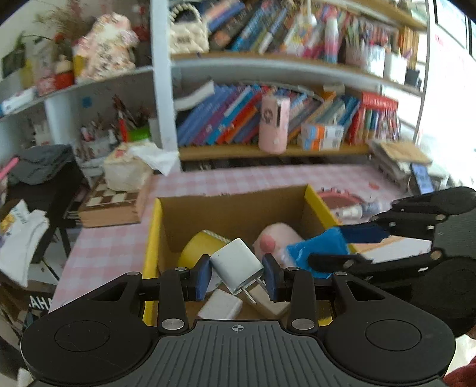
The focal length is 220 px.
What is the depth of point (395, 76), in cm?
52.2
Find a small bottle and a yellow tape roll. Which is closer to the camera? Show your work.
Small bottle: at (354, 211), depth ≈ 44.5 cm
Yellow tape roll: at (202, 247), depth ≈ 28.4 cm
Depths: 28.4 < 44.5
Closer to the camera: yellow tape roll
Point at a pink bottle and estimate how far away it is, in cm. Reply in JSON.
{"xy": [274, 125], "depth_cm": 58.8}
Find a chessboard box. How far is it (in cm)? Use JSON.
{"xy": [110, 205], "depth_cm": 40.7}
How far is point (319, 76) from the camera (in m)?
0.74
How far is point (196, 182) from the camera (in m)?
0.58
